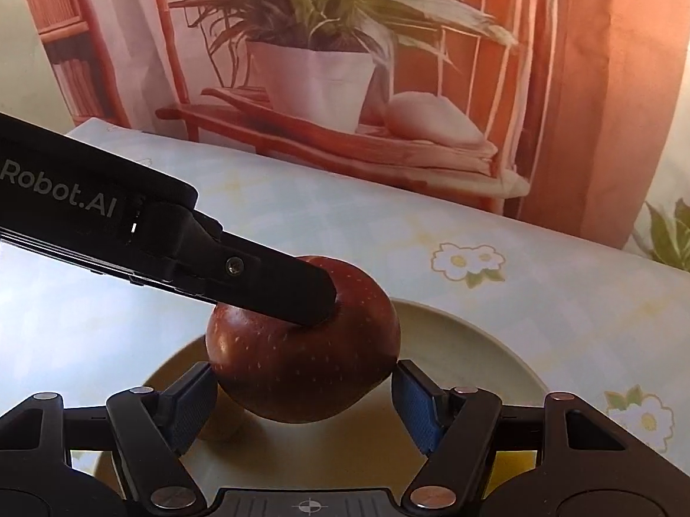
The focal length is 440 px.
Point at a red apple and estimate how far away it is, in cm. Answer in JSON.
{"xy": [283, 370], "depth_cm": 11.8}
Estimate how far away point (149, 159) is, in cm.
39.6
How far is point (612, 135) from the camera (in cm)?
28.7
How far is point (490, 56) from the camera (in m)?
0.295
